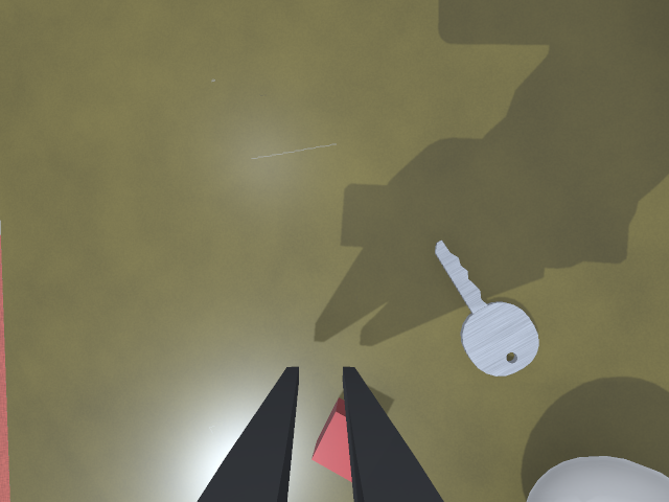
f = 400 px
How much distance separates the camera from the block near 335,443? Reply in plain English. The estimated depth of the block near 335,443 from the camera is 5.7 inches.
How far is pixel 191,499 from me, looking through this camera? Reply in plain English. By my estimate, pixel 191,499 is 6.5 inches from the camera.
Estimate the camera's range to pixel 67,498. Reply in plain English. Measured from the camera, pixel 67,498 is 6.7 inches away.
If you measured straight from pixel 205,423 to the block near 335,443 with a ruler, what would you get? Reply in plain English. As the crow flies, pixel 205,423 to the block near 335,443 is 2.2 inches.
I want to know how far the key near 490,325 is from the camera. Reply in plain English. Seen from the camera, the key near 490,325 lies at a depth of 6.1 inches.
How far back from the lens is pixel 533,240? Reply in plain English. Seen from the camera, pixel 533,240 lies at a depth of 6.2 inches.
